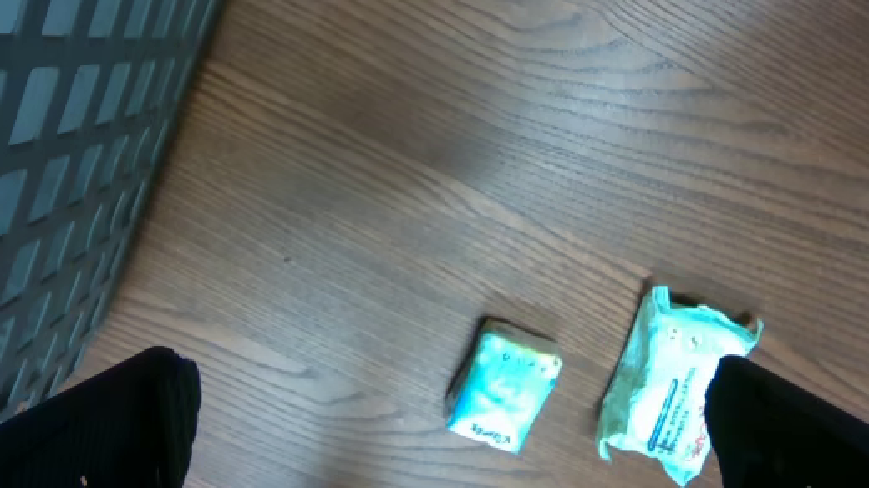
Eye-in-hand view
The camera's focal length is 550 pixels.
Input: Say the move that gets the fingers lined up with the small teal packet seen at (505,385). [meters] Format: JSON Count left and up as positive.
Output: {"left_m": -0.037, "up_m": -0.187}
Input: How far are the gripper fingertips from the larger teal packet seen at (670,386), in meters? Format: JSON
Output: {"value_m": 0.296}
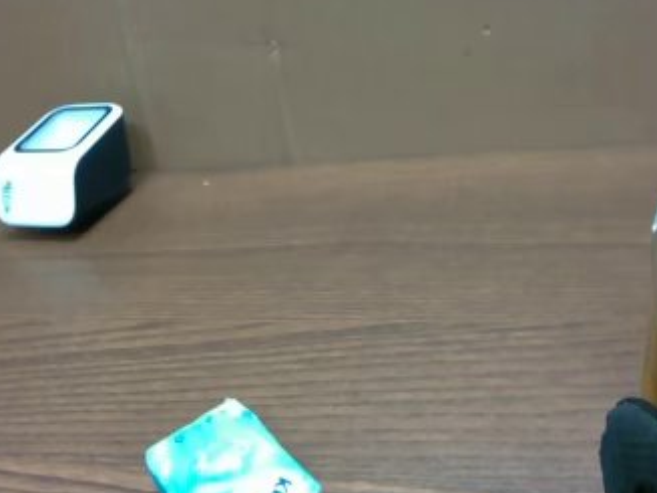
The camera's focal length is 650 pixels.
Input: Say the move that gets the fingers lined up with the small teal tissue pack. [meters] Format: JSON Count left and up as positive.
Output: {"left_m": 0.026, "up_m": -0.157}
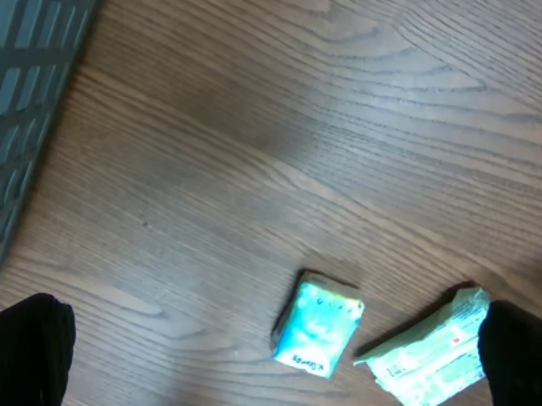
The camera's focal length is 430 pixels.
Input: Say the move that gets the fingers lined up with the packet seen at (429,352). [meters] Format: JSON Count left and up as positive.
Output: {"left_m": -0.125, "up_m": -0.212}
